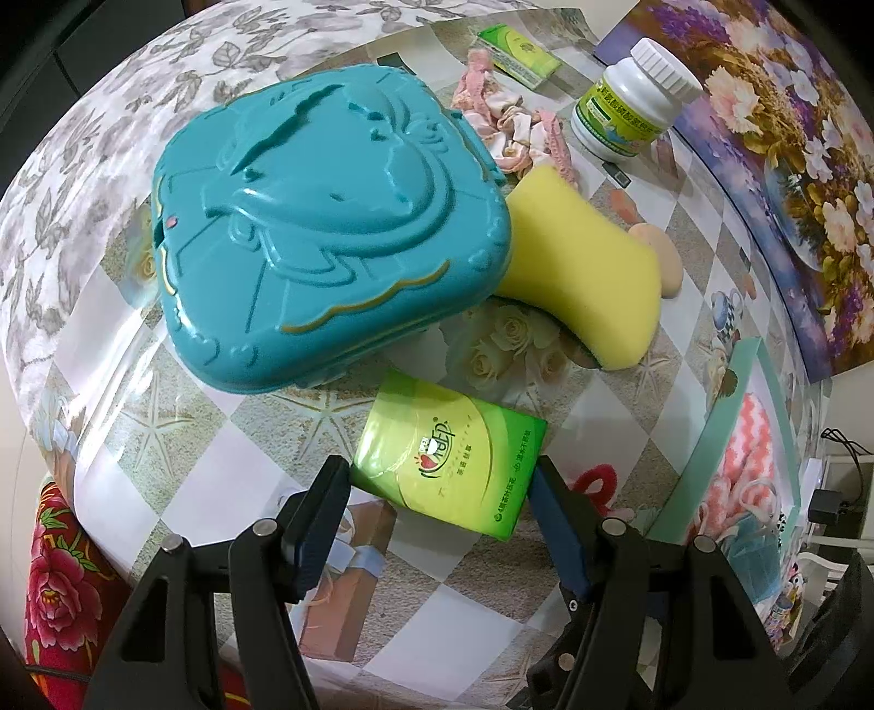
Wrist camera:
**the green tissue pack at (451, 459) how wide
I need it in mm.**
56 mm

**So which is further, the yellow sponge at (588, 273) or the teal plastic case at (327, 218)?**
The yellow sponge

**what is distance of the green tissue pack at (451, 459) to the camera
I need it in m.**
0.103 m

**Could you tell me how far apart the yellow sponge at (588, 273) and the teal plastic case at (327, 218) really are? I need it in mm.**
121 mm

